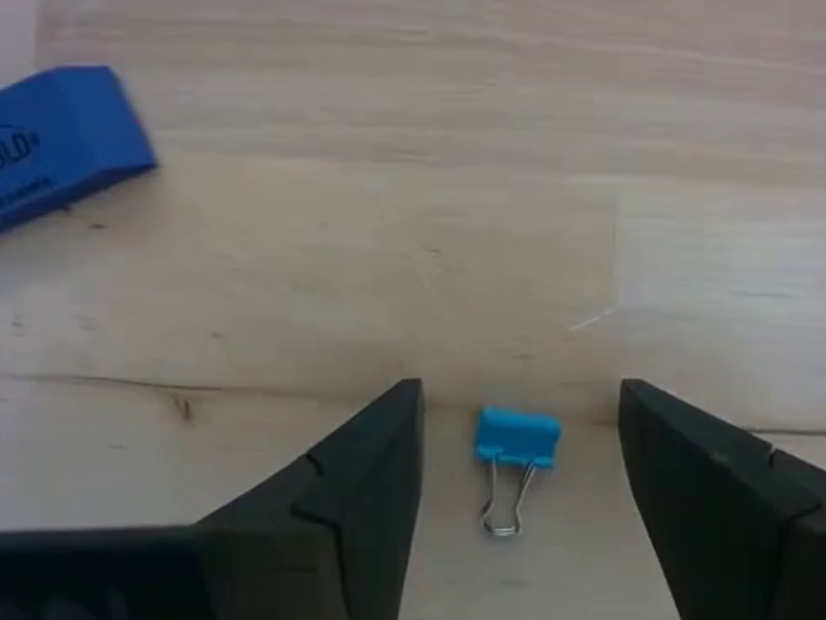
left or right of the gripper, the blue eraser at 42,143? Use a full sentence.
To grasp the blue eraser at 42,143, the jaws have to slide left.
image from the wrist: is it up or down to get on the blue eraser at 42,143
Use a full sentence.
In the wrist camera image, pointing straight at the blue eraser at 42,143 requires the gripper to move up.
Report the depth value at the small blue binder clip. A rough figure will do. Use a full sentence.
The distance between the lens and the small blue binder clip is 11 centimetres.
